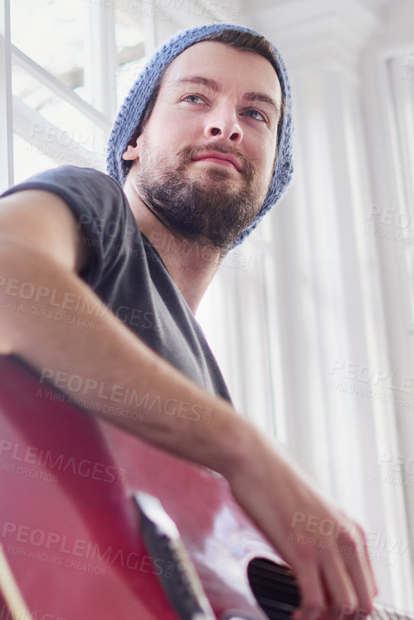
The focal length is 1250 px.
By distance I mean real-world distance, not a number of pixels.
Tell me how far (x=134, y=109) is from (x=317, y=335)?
1.07m

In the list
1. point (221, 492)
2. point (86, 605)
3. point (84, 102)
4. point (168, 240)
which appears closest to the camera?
point (86, 605)

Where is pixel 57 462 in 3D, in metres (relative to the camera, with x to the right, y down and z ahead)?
(-0.14, 0.14, 1.16)

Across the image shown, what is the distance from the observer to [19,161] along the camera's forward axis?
236 cm

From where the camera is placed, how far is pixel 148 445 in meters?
1.28

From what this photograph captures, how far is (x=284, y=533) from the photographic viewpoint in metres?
1.21

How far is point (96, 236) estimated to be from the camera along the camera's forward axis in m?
1.42

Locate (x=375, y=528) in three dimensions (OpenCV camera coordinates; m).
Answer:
(0.37, 0.48, 2.74)

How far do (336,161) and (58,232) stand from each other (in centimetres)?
181

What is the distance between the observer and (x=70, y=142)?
8.01 feet

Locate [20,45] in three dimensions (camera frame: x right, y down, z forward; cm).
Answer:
(-36, -52, 248)

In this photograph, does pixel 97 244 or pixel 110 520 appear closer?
pixel 110 520

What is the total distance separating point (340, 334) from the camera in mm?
2915

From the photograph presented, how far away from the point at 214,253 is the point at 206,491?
62cm

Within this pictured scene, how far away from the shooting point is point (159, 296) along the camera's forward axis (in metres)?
1.62

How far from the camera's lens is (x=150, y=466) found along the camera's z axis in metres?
1.27

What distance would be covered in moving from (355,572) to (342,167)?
6.22ft

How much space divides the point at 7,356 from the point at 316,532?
1.13ft

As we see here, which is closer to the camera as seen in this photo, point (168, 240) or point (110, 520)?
point (110, 520)

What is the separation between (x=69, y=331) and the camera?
1184mm

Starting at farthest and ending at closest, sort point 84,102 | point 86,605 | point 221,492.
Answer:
1. point 84,102
2. point 221,492
3. point 86,605

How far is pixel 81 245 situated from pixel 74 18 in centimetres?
139

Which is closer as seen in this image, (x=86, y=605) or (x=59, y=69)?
(x=86, y=605)
